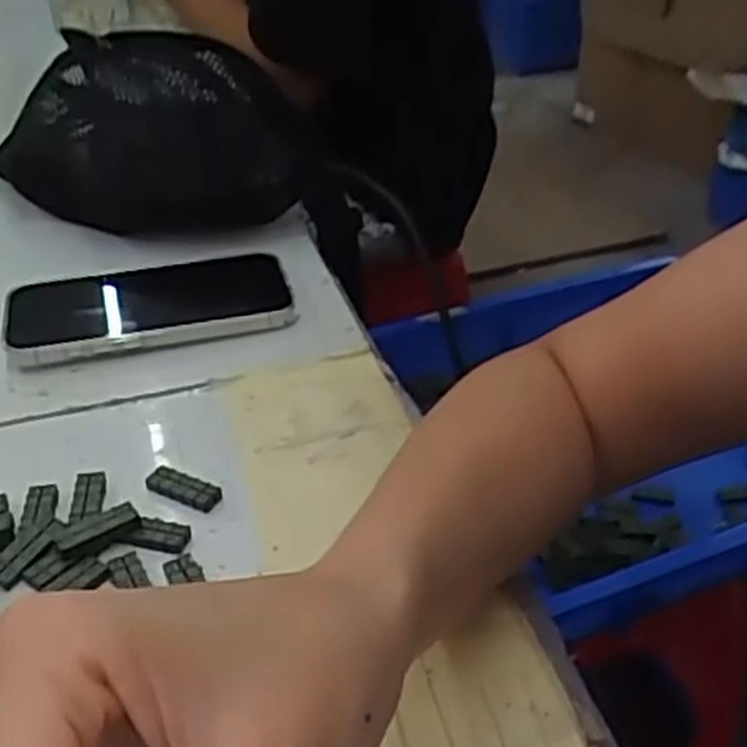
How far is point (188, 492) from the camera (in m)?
0.384
